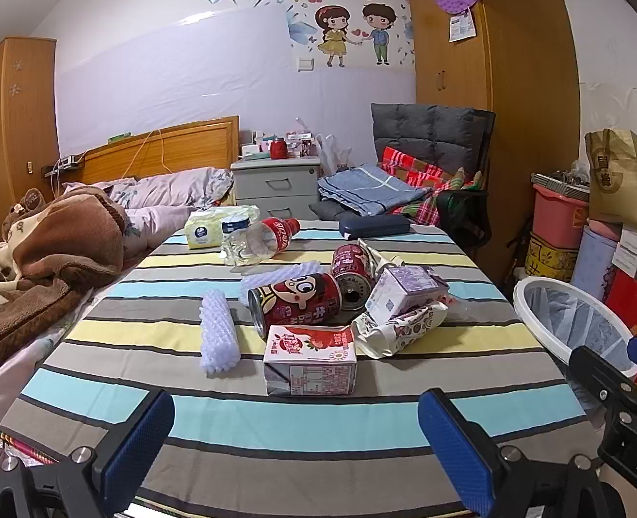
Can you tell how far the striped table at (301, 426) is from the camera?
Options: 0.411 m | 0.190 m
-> 0.190 m
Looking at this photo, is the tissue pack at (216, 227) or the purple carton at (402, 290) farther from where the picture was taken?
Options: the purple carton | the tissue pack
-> the tissue pack
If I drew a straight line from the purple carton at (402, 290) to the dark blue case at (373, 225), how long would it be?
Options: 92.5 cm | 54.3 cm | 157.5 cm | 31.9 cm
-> 31.9 cm
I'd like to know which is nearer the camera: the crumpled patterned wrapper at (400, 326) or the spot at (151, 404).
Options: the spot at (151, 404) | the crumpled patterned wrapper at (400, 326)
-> the spot at (151, 404)
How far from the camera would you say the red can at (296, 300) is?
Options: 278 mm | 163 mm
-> 278 mm
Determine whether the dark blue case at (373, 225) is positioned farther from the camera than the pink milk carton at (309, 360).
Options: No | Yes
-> Yes
